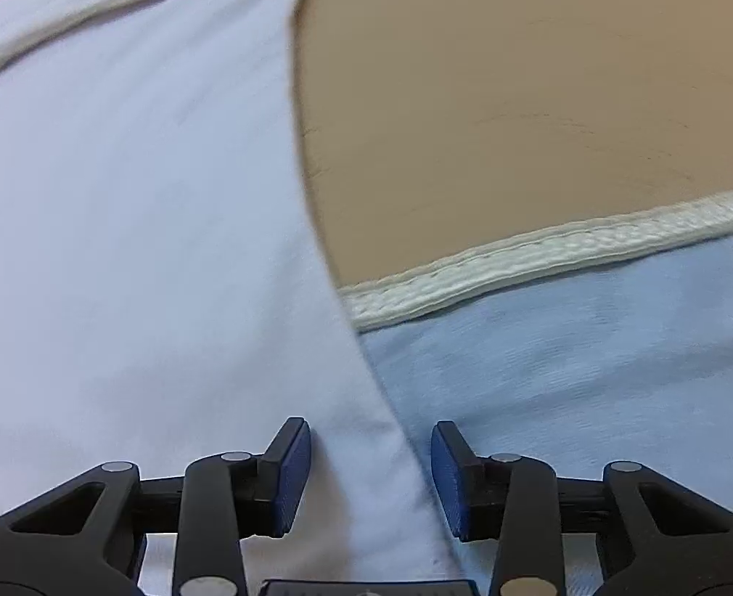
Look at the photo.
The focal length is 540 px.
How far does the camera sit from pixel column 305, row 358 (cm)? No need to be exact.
17
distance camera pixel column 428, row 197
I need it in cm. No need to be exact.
19
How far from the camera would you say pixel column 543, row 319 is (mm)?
165
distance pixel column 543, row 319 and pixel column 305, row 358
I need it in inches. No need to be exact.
3
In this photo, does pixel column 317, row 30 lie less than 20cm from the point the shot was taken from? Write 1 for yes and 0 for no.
0
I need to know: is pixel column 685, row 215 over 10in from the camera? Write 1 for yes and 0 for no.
0
